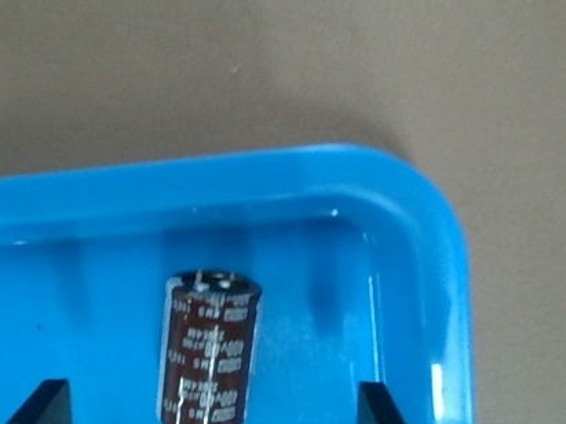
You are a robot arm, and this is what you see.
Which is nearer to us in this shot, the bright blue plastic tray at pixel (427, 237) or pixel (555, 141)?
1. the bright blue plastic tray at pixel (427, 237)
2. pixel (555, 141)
1
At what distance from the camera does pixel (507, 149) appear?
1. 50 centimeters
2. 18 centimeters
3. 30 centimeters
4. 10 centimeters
2
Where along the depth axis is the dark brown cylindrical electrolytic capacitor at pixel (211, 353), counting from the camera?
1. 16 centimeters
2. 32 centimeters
1
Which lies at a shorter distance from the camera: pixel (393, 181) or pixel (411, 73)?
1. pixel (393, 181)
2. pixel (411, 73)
1
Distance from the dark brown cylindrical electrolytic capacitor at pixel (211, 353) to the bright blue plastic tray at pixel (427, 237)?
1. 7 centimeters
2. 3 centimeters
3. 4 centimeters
1
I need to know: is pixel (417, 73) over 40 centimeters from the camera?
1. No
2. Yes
1
